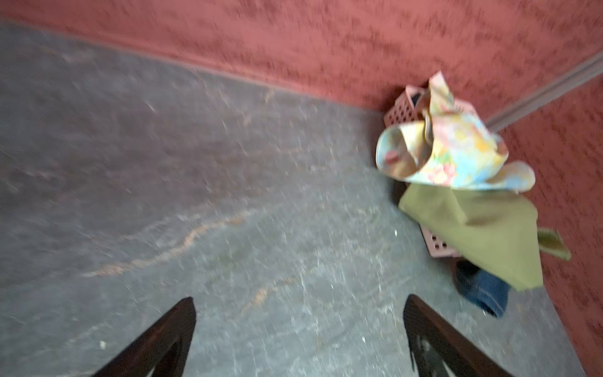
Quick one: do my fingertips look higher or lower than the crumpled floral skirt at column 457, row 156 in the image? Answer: lower
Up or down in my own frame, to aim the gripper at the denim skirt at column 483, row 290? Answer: down
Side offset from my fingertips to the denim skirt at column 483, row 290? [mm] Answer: right: 292 mm
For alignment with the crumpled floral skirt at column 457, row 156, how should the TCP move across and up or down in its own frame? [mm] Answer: right: 264 mm / down: 27 mm
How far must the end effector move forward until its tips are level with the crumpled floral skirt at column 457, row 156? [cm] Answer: 26.7 cm
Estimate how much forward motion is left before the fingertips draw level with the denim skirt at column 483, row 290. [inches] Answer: 6.5 in
